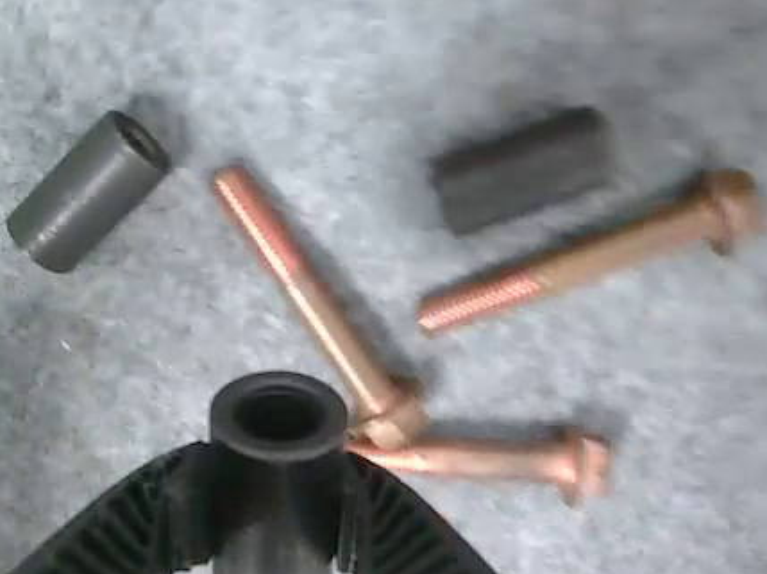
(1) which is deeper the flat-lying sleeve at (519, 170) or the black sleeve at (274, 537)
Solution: the flat-lying sleeve
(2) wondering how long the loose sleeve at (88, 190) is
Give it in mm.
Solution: 37mm
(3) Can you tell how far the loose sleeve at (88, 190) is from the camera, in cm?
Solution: 16.8cm
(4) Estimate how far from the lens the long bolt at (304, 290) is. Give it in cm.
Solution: 18.3cm
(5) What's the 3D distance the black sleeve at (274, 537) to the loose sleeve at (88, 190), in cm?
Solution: 8.9cm
